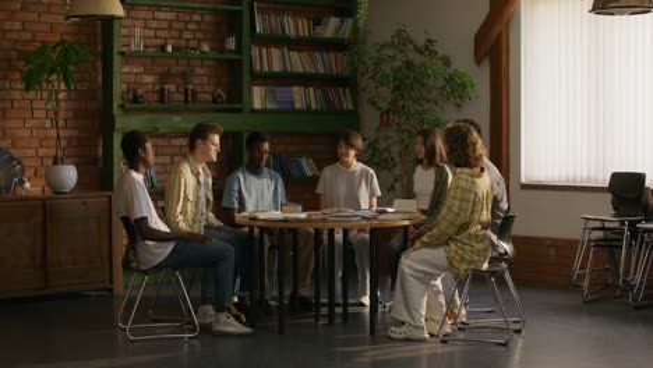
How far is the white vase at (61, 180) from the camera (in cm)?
891.4
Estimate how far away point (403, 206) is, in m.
7.727
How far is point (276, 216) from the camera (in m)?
7.477
